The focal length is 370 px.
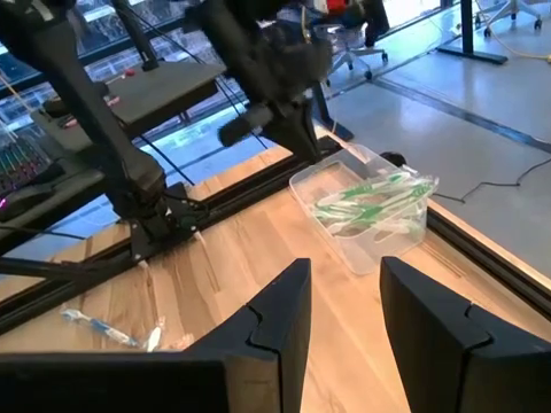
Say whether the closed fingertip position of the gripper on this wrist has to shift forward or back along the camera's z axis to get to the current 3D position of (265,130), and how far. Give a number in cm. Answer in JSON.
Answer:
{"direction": "forward", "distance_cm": 31.7}

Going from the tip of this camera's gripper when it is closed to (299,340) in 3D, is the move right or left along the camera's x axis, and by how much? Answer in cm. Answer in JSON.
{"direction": "left", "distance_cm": 1.8}

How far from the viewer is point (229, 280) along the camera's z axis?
58.6 centimetres

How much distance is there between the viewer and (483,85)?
8.154 feet

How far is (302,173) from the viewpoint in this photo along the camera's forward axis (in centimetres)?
69.7

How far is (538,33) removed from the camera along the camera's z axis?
9.081 feet

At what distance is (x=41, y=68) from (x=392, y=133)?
220.8 cm

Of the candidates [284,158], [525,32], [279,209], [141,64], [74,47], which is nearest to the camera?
[74,47]

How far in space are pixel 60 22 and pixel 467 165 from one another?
190.3cm

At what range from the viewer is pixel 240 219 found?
2.314ft

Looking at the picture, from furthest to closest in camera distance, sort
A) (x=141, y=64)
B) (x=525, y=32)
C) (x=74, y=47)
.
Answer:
(x=525, y=32), (x=141, y=64), (x=74, y=47)

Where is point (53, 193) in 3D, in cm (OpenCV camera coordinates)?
(-51.6, -3.1, 92.3)

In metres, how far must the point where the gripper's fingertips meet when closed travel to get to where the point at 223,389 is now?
0.077

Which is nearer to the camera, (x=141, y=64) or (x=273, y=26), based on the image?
(x=273, y=26)

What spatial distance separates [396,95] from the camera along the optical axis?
9.253 ft

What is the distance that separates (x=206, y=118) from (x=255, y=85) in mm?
3474

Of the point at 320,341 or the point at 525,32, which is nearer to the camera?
the point at 320,341

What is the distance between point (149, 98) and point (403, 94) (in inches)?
88.73

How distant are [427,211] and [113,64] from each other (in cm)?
348.2

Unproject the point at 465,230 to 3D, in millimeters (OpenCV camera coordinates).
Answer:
(258, 32, 476)

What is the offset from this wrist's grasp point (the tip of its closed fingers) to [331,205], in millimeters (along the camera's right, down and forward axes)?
(68, -19, 481)

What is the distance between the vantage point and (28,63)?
51.2 cm

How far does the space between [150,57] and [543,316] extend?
4.573ft

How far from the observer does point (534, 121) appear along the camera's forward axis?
1.968 metres

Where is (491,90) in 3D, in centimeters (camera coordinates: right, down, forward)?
(149.7, -80.8, 240.1)

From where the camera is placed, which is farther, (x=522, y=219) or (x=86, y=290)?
(x=522, y=219)

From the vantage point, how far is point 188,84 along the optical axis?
1078 mm
